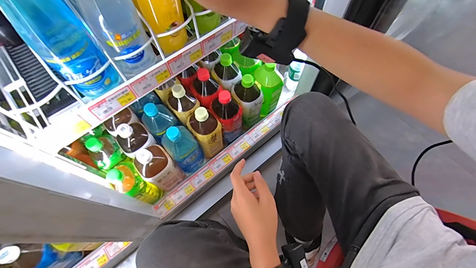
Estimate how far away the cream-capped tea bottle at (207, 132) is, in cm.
65.7
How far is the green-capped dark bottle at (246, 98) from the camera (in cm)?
69.9
